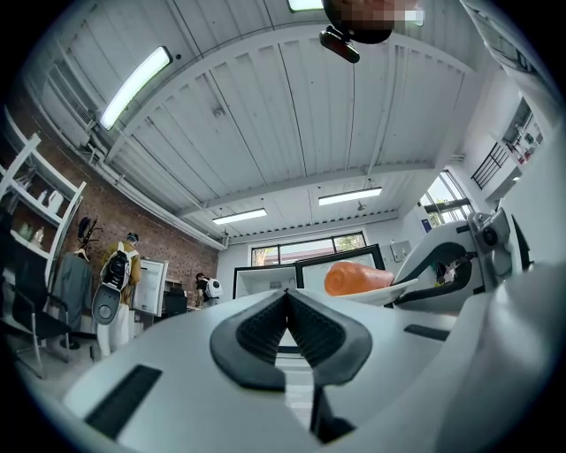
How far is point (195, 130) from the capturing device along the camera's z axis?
4.412 ft

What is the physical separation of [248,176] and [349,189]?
2023 mm

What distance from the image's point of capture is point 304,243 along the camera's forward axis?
4040mm

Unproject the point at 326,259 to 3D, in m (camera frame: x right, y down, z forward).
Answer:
(0.206, 0.167, 0.625)

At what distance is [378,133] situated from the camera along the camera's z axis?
1416 millimetres

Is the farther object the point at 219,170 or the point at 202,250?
the point at 202,250

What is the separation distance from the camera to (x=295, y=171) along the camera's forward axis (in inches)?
84.21

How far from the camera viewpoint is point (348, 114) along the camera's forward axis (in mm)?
1307

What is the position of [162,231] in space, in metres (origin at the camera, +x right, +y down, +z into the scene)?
(-2.767, 0.131, 2.403)

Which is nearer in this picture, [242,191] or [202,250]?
[242,191]

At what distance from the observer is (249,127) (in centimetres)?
145.4

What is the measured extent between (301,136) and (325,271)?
174.0 cm

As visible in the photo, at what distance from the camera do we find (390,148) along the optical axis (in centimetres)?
166.6

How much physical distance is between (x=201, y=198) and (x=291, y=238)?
2.702 m

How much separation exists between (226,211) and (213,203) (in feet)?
1.696

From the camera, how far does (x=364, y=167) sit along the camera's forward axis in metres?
2.046

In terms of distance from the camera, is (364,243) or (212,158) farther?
(364,243)
